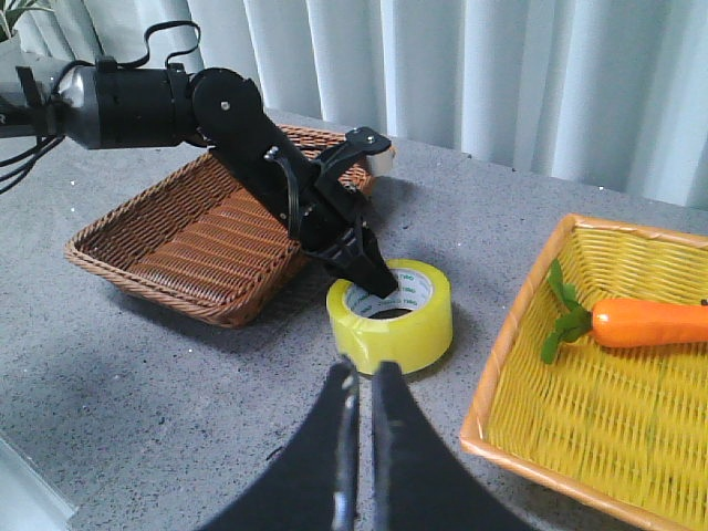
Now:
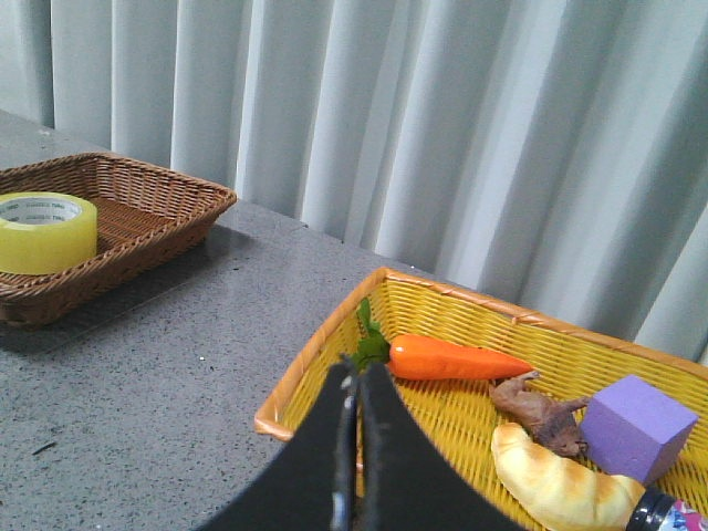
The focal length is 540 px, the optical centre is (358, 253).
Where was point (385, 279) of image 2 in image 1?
[574, 228]
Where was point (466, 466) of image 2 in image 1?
[698, 451]
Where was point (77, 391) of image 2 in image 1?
[289, 388]
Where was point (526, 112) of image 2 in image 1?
out of view
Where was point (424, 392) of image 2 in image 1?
[637, 360]
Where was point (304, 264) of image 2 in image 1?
[475, 208]
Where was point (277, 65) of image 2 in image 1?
out of view
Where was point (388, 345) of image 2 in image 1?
[589, 314]
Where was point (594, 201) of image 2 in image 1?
out of view
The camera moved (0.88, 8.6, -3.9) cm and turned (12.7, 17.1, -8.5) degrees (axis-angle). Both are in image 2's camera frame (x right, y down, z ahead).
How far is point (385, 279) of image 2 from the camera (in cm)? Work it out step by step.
Same point in image 1: (574, 228)
Lens distortion: small
Without the rotation = (574, 228) rotated by (-12.7, -17.1, 8.5) degrees = (397, 366)
Disparity in y = 366 − 279 = 87 px
Pixels from centre = 366 − 253 = 113 px
Depth = (focal length × move down − pixels from centre × move ahead) ÷ disparity = (540 × 8.6 − 113 × (-3.9)) ÷ 87 = (4644 − (-440.7)) ÷ 87 = 5084.7 ÷ 87 = 58.4 cm
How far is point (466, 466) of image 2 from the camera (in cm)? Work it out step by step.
Same point in image 1: (698, 451)
Lens distortion: small
Without the rotation = (698, 451) rotated by (-12.7, -17.1, 8.5) degrees = (489, 603)
Disparity in y = 603 − 466 = 137 px
Pixels from centre = 603 − 253 = 350 px
Depth = (focal length × move down − pixels from centre × move ahead) ÷ disparity = (540 × 8.6 − 350 × (-3.9)) ÷ 137 = (4644 − (-1365)) ÷ 137 = 6009 ÷ 137 = 43.9 cm
